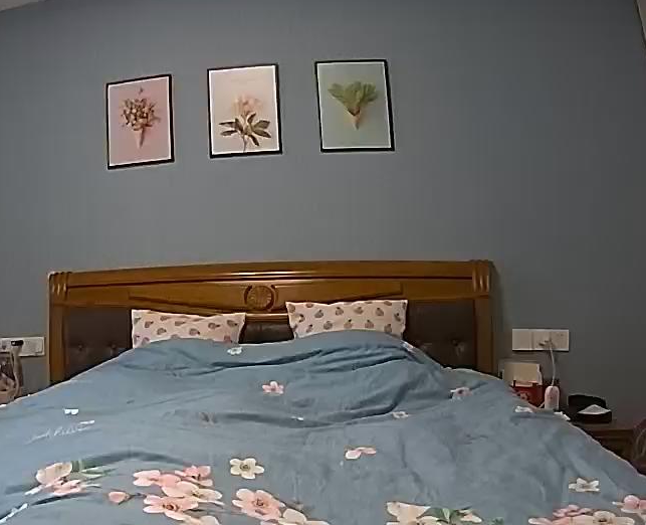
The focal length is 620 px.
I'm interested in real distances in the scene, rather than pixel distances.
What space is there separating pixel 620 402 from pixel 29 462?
2.309 metres

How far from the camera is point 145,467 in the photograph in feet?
2.941

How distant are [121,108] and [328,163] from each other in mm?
923

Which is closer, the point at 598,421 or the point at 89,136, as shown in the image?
the point at 598,421

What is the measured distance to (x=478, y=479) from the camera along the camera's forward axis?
1.027 m

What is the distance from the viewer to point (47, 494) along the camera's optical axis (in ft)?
2.538

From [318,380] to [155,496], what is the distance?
1.130 m

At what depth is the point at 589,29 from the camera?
2.497 m

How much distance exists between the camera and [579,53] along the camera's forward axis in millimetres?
2491

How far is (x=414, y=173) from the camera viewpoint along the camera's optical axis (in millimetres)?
2480

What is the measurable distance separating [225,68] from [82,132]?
2.230 feet

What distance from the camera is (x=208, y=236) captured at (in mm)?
2489

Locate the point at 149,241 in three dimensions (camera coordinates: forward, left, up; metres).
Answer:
(2.497, 0.713, 0.096)

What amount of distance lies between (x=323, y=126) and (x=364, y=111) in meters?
0.182

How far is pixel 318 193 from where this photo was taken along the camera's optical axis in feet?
8.159

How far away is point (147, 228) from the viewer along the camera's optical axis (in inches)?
98.51

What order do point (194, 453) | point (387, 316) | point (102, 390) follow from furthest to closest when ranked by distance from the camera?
1. point (387, 316)
2. point (102, 390)
3. point (194, 453)

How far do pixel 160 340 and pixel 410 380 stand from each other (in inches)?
36.06

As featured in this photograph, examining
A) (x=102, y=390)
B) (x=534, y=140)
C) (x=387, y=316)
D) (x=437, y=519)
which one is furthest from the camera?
(x=534, y=140)

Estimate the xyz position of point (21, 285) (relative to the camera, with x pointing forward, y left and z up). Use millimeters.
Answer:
(2510, 1324, -65)

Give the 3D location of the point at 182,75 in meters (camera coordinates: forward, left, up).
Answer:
(2.545, 0.573, 0.821)

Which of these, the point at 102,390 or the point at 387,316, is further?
the point at 387,316

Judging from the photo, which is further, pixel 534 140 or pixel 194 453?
pixel 534 140
